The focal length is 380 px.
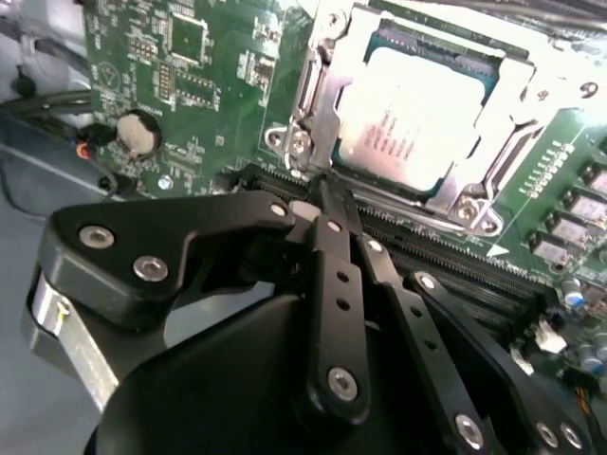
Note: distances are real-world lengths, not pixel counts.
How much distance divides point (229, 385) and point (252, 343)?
0.011m

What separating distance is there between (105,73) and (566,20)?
18.1 cm

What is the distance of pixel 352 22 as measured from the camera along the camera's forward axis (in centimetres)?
12.2

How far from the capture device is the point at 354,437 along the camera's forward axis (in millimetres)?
65

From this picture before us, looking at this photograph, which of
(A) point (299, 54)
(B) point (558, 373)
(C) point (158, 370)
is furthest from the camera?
(B) point (558, 373)

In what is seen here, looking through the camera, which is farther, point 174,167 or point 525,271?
point 174,167

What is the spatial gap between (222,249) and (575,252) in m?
0.135

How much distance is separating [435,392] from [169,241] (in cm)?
6.3

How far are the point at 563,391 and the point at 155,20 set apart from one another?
0.249m

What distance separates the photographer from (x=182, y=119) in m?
0.172

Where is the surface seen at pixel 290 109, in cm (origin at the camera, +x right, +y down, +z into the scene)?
(-0.5, -4.7, 15.3)

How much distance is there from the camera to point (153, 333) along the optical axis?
0.244 feet

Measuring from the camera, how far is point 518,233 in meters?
0.148

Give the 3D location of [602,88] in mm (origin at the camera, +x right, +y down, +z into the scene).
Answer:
(92, -42, 114)

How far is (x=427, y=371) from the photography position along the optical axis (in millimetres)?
76

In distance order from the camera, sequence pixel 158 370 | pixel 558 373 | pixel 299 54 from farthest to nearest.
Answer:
pixel 558 373
pixel 299 54
pixel 158 370

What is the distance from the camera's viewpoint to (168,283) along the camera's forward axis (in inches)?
2.88

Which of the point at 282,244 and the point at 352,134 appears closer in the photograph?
the point at 282,244

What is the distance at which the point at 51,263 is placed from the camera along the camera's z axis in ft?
0.232

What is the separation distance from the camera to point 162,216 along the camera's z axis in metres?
0.089

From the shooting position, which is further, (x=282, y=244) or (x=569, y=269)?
(x=569, y=269)

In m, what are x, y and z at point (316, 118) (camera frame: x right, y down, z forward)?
(0.005, -0.041, 0.143)
